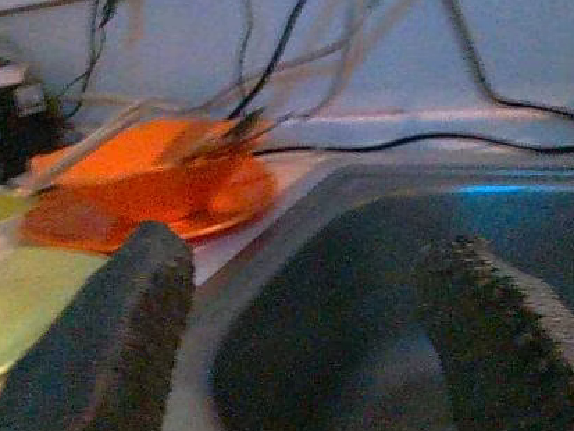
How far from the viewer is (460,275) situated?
0.09 m

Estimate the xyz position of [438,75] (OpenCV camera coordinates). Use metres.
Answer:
(0.144, -0.133, 0.534)

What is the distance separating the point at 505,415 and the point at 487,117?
491 mm

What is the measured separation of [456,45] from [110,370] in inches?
20.28

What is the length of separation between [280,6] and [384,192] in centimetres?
22.6

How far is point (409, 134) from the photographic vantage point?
1.838ft

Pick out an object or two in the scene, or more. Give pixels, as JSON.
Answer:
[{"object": "orange dish", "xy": [157, 167]}]

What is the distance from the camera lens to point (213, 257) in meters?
0.39

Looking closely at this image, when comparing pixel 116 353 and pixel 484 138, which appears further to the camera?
pixel 484 138

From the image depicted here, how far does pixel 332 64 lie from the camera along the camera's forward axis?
1.866 ft

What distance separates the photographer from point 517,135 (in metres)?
0.51

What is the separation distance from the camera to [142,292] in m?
0.07

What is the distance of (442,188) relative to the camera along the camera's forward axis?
1.546 ft

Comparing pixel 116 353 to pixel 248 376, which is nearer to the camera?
pixel 116 353

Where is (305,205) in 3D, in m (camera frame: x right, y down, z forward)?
(0.015, -0.009, 0.469)

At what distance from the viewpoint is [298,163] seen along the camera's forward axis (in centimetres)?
56.4

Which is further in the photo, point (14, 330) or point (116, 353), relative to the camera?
point (14, 330)

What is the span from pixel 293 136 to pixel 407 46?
0.15 m
